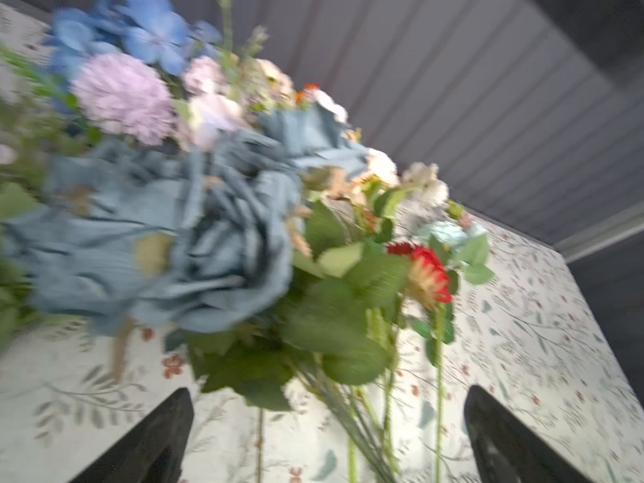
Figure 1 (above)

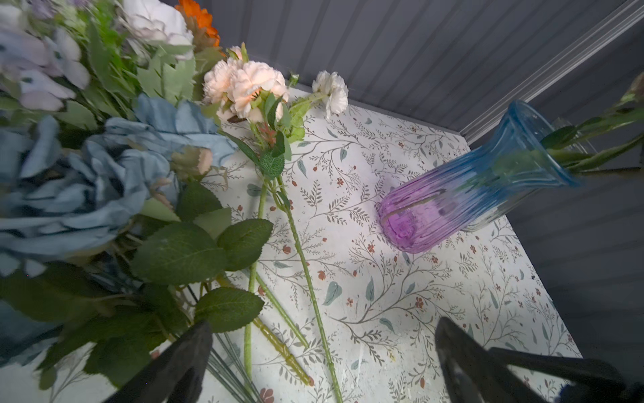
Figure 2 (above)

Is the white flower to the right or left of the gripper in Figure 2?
left

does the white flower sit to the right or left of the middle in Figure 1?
left

